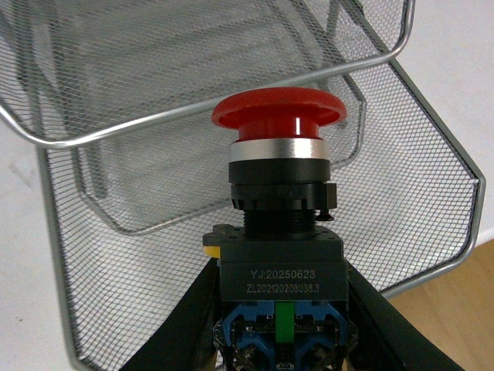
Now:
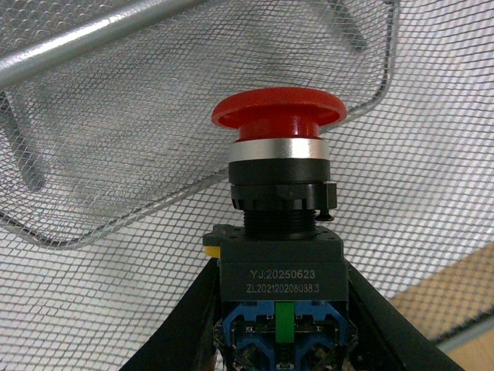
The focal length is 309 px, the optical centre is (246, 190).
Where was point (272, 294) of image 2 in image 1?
moved
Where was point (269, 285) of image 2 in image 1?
moved
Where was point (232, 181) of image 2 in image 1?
on the gripper
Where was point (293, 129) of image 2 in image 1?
moved
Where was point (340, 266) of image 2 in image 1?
on the gripper
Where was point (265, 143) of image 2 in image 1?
moved
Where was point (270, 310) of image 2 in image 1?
moved
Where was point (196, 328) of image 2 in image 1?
on the gripper
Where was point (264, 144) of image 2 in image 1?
moved
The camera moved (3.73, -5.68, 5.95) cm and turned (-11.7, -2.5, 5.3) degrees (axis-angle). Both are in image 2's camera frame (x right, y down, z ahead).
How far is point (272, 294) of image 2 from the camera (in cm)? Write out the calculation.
Same point in image 1: it moved, so can't triangulate
Estimated depth: about 7.7 cm
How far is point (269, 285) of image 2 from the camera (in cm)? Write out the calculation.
Same point in image 1: it moved, so can't triangulate
Estimated depth: about 7.7 cm
